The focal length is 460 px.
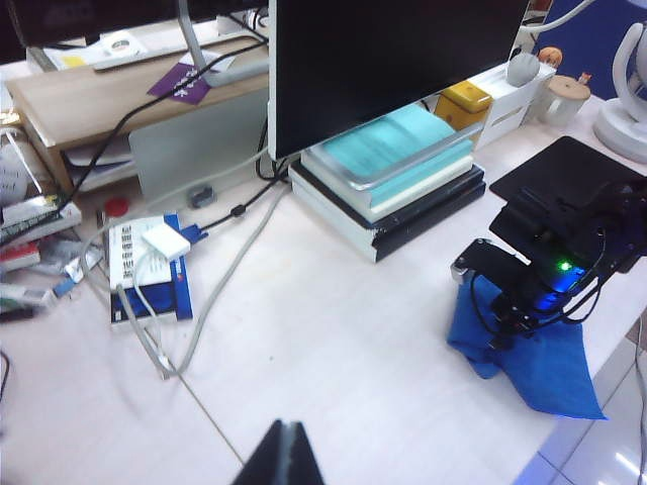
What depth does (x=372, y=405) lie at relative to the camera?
0.557m

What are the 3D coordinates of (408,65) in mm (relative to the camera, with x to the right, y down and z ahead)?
(107, -250, 644)

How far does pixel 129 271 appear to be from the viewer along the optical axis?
63.0 cm

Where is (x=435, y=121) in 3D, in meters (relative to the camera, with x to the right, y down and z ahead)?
(0.188, -0.223, 0.837)

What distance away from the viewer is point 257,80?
2.593 feet

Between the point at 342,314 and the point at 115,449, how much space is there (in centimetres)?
31.2

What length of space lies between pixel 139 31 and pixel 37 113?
0.577 meters

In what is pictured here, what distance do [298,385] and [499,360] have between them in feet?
0.858

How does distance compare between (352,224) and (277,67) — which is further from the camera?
(352,224)

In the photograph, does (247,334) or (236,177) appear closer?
(247,334)

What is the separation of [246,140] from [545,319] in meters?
0.519

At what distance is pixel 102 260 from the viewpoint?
26.17 inches

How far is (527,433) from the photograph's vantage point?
553 mm

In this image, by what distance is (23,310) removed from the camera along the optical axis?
592 mm

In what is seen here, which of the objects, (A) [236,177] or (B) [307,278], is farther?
(A) [236,177]

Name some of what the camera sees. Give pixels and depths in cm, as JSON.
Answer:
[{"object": "rag", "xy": [546, 365], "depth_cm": 57.8}]

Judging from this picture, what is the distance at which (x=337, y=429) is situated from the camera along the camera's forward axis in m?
0.533

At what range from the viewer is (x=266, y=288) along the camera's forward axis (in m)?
0.664
